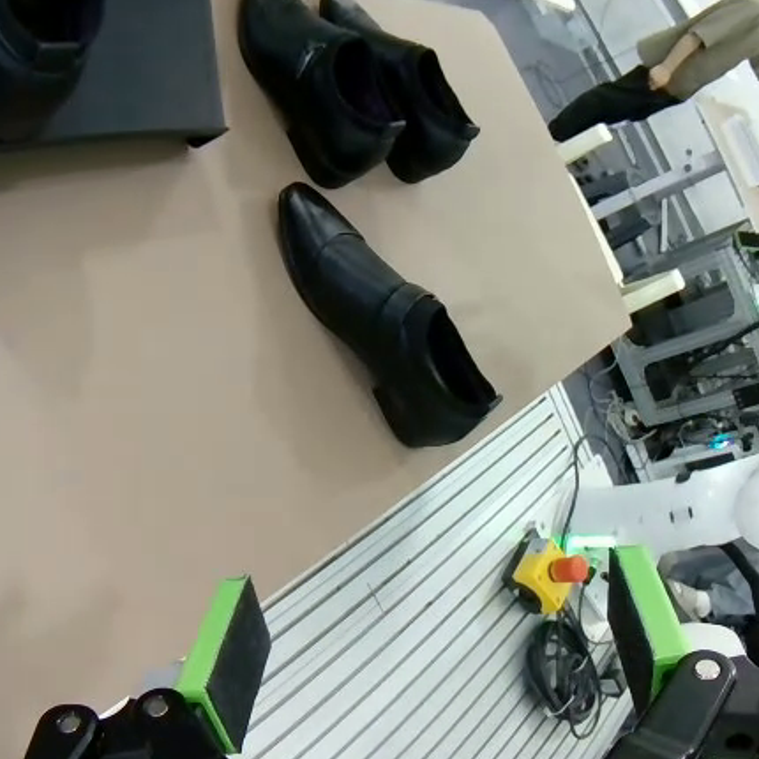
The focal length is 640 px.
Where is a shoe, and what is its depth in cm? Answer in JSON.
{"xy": [433, 394], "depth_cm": 53.5}
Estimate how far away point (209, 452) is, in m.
0.461
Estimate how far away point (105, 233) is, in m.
0.437
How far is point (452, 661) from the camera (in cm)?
75.6
